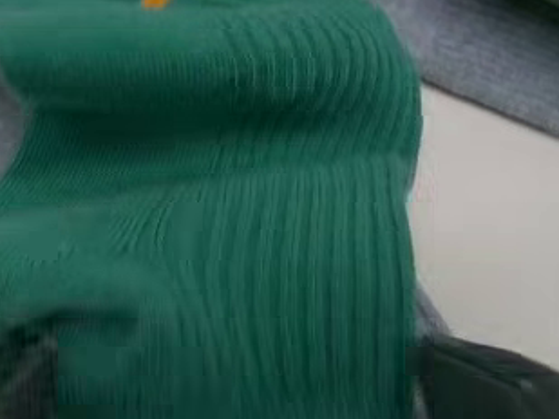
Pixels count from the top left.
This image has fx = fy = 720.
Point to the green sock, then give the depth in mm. column 210, row 235, 99 mm
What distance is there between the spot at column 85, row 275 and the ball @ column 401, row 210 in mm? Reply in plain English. This image doesn't seem to have a ball in it.
